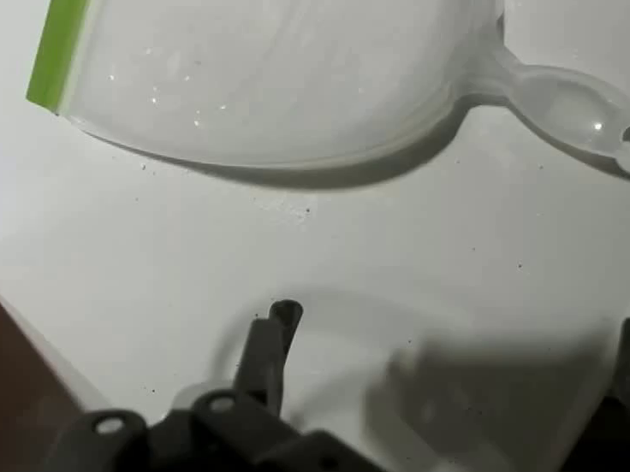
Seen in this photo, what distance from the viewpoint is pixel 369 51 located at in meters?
0.319

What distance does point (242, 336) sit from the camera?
384 millimetres

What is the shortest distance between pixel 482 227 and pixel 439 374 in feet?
0.356

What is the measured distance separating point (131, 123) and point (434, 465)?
0.317 metres

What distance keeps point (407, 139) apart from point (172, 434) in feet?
0.854

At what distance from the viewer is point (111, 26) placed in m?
0.302

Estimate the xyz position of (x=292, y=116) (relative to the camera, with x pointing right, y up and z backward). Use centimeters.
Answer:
(-1.1, 6.1, -32.6)

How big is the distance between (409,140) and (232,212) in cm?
10.5

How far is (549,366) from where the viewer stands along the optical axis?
0.426 m

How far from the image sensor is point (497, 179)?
363 millimetres

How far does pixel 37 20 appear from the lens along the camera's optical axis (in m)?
0.298

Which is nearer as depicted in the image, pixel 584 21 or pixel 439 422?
pixel 584 21

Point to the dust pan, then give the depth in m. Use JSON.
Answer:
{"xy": [288, 53], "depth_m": 0.315}

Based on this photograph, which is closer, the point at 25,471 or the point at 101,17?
the point at 101,17

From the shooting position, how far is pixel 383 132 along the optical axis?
34.0 centimetres

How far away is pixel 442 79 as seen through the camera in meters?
0.332

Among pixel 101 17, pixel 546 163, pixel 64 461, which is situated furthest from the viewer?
pixel 546 163

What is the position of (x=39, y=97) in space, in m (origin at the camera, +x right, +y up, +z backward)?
(-0.133, 0.067, -0.311)
